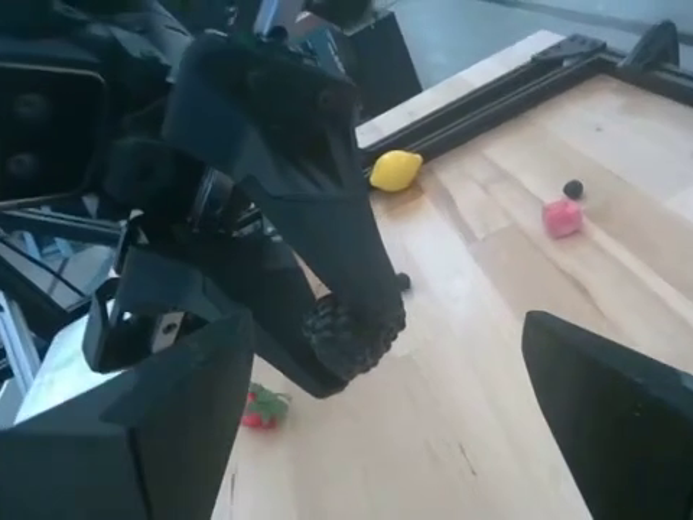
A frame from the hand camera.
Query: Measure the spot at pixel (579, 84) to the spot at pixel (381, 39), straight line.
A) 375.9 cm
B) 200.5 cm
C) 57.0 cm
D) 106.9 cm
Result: B) 200.5 cm
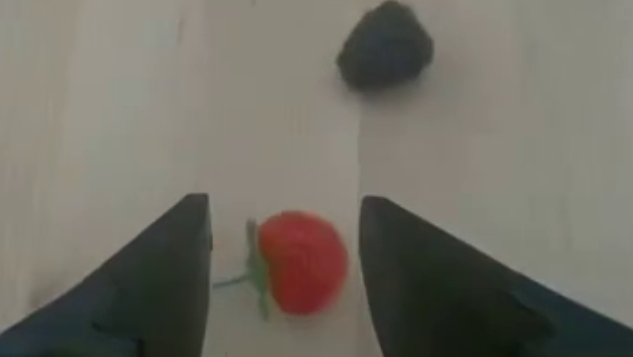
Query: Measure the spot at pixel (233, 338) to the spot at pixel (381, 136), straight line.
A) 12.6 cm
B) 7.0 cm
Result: B) 7.0 cm
